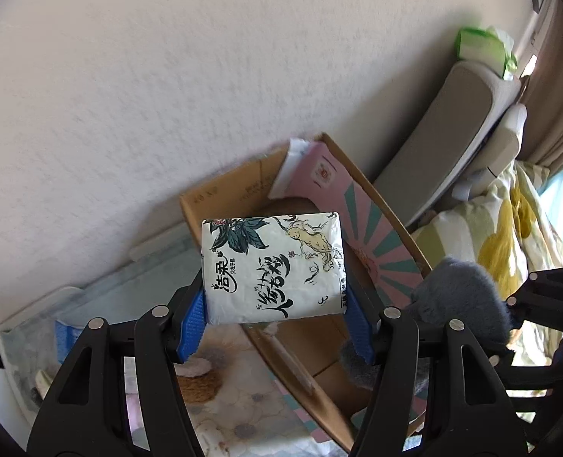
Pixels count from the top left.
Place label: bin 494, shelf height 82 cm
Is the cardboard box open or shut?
Open

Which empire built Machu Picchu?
The Inca Empire

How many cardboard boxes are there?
One

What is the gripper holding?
A white item with black characters and drawings

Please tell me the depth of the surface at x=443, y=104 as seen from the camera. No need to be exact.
About 25cm.

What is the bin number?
The bin number is 494.

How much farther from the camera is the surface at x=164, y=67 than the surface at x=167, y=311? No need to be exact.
About 3cm.

